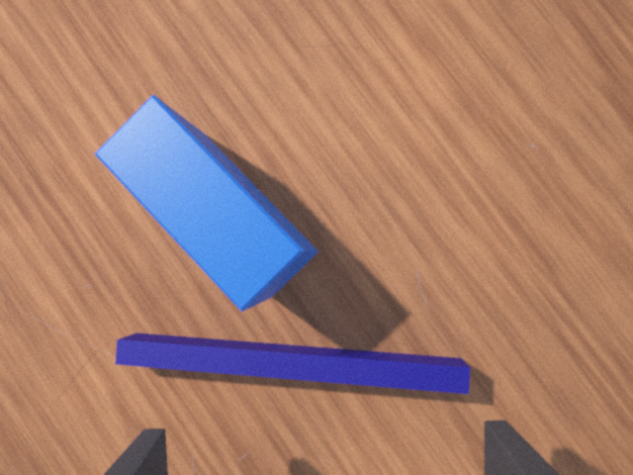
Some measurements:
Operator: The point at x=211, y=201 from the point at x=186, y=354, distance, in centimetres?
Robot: roughly 5.9 centimeters
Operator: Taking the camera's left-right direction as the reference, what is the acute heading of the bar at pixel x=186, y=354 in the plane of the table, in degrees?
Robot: roughly 3 deg
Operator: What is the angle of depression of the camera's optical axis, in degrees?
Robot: roughly 85 deg
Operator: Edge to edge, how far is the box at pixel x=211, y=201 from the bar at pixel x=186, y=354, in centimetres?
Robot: roughly 1.6 centimeters
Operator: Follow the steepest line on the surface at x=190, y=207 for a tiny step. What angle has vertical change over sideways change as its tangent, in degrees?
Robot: roughly 0 deg
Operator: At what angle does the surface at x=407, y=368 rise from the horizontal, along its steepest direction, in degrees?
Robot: roughly 1 deg
